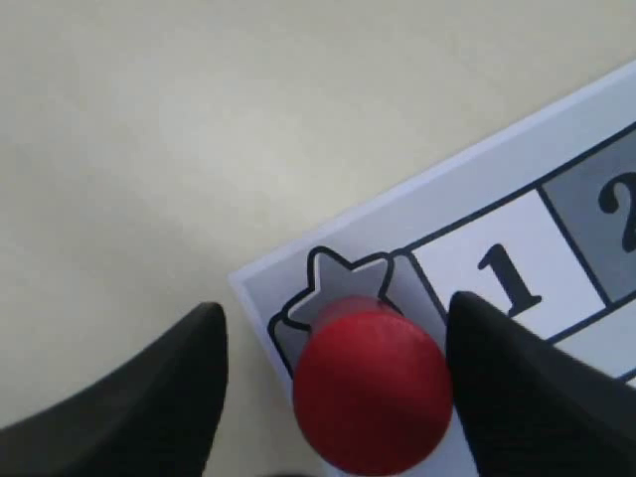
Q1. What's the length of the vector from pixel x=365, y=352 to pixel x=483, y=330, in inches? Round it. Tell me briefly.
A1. The real-world distance between pixel x=365, y=352 and pixel x=483, y=330 is approximately 1 in.

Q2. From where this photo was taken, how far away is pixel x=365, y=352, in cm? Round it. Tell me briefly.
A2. The range from the camera to pixel x=365, y=352 is 10 cm.

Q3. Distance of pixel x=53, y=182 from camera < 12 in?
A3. yes

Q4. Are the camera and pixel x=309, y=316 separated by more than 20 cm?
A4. no

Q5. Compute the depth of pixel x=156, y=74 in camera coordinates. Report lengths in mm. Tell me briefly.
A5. The distance between the lens and pixel x=156, y=74 is 168 mm.

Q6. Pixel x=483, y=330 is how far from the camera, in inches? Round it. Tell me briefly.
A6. The estimated depth of pixel x=483, y=330 from the camera is 4 in.

